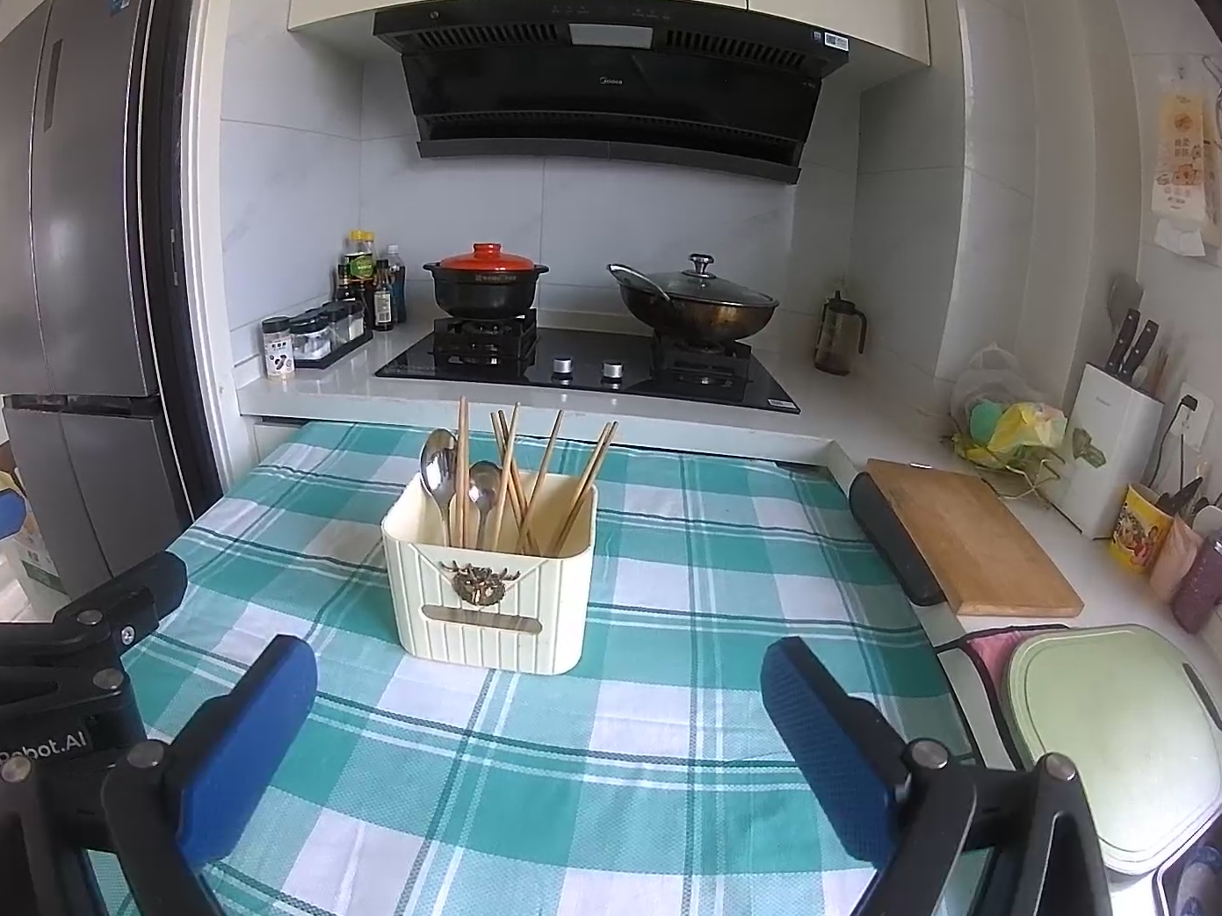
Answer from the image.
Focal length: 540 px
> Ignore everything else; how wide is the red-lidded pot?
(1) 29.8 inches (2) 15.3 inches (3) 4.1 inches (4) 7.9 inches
4
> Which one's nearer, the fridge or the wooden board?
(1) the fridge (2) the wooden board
2
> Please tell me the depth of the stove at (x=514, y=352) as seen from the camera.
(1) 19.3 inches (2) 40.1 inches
2
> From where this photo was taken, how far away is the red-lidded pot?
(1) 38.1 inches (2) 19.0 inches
1
